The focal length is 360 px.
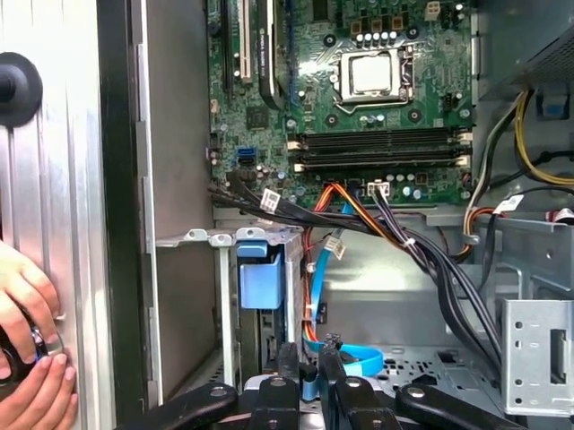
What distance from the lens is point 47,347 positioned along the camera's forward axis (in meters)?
0.398

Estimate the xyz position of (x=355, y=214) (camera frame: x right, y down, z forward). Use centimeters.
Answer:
(5.7, -0.4, 29.5)

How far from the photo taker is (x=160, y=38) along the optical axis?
0.263 metres

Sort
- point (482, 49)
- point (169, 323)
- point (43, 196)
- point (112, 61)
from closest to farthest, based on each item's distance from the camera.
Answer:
point (112, 61) → point (169, 323) → point (482, 49) → point (43, 196)

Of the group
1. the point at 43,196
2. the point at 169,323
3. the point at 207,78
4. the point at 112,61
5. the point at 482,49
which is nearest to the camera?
the point at 112,61

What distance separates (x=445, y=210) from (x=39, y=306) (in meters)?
0.434

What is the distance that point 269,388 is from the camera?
10.9 centimetres

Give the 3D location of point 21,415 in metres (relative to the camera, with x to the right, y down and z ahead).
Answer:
(-0.281, 0.207, 0.371)

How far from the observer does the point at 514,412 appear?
0.601 feet

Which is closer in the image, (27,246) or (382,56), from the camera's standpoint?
(382,56)

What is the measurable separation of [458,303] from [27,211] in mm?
460

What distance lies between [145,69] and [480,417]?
0.220m

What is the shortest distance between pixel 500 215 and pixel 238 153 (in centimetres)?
23.0

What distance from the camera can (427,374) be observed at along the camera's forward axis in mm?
310

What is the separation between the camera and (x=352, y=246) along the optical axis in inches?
13.94

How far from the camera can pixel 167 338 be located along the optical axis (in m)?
0.257

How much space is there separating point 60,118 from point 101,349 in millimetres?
269

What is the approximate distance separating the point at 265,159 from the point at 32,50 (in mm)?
307

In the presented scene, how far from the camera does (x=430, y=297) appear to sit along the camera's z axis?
344 millimetres

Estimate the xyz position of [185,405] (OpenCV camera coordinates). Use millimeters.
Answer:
(-29, 52, 99)

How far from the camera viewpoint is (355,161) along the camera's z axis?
32.0 cm

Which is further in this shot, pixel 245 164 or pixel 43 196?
pixel 43 196
